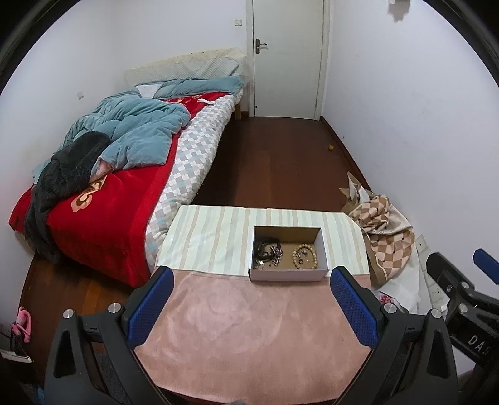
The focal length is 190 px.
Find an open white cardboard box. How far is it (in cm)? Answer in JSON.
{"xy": [288, 274], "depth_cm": 40.2}
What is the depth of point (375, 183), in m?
1.127
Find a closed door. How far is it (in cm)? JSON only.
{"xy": [287, 59], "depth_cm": 164.6}
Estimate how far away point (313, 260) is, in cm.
47.4
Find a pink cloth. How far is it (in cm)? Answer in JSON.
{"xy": [249, 336], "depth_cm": 35.2}
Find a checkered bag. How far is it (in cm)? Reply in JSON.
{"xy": [384, 239], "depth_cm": 77.5}
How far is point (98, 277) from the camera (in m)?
0.822
